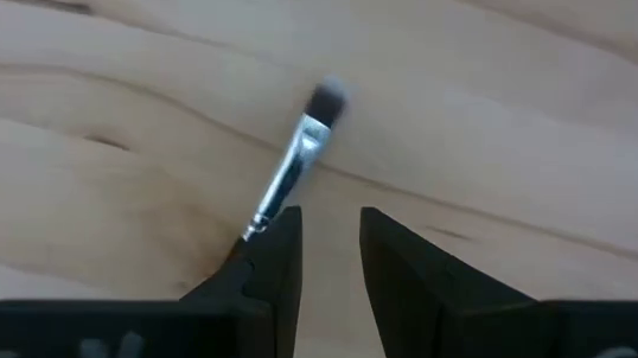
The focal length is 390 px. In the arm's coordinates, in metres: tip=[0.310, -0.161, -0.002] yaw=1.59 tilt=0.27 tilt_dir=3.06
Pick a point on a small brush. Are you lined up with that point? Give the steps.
Small brush: pixel (295, 170)
Going straight down, the gripper lands at: (327, 210)
Error right in the image ≈ -0.010 m
Error up in the image ≈ 0.013 m
Image right, in the arm's axes = (cos(yaw), sin(yaw)) = (cos(1.59), sin(1.59)) = (-0.019, 1.000)
Image up, in the arm's axes = (-sin(yaw), cos(yaw)) = (-1.000, -0.019)
Move = error right × image right + error up × image up = -0.010 × (-0.019, 1.000) + 0.013 × (-1.000, -0.019) = (-0.013, -0.010) m
Goal = tip + move = (0.310, -0.161) + (-0.013, -0.010) = (0.297, -0.171) m
Length of the move = √((-0.013)² + (-0.010)²) = 0.016 m
Lined up (within 0.02 m)? 0.016 < 0.02, so yes
